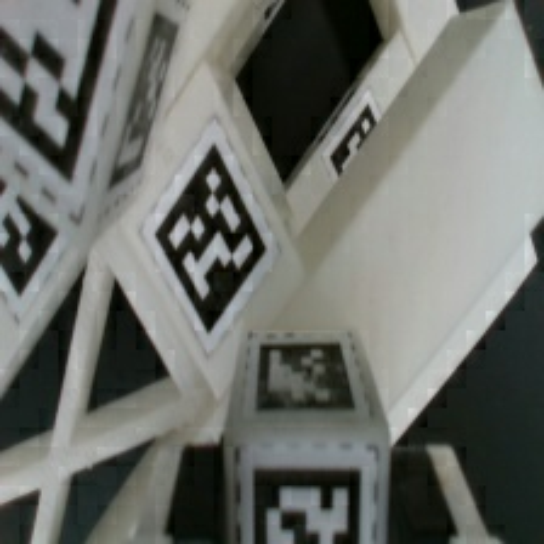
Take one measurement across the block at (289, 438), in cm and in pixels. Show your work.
True size ~ 2.8 cm
Endpoints: (227, 438), (387, 438)
Apparent size = 387 - 227 = 160 px
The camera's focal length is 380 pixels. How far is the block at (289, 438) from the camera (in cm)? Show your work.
Depth = focal length * true size / apparent size = 380 * 2.8 / 160 = 6.7 cm
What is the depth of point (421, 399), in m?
0.188
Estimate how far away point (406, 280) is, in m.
0.102
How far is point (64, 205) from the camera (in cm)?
6.6
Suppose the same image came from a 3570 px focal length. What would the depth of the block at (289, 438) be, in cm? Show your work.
Depth = focal length * true size / apparent size = 3570 * 2.8 / 160 = 62.5 cm
